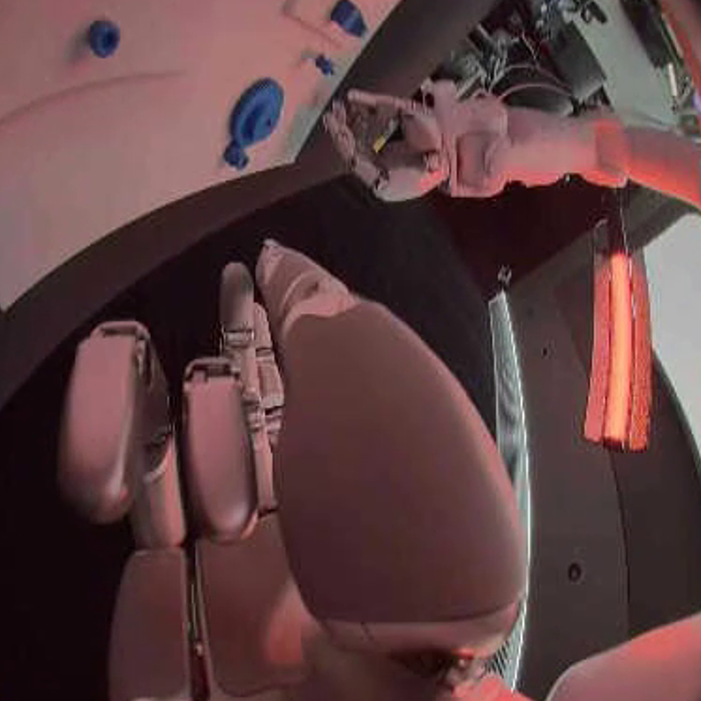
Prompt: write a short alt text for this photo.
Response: a wrist camera view of a robot hand in reddish light, with another robot arm and some blue parts on a pale surface.

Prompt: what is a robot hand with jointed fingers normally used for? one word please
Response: grasping

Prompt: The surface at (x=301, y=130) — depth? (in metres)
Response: 0.298 metres

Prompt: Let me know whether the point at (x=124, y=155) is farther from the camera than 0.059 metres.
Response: yep

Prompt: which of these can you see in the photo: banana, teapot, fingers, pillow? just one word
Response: fingers

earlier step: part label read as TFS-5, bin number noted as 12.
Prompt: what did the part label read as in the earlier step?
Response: the part label was read as TFS-5.

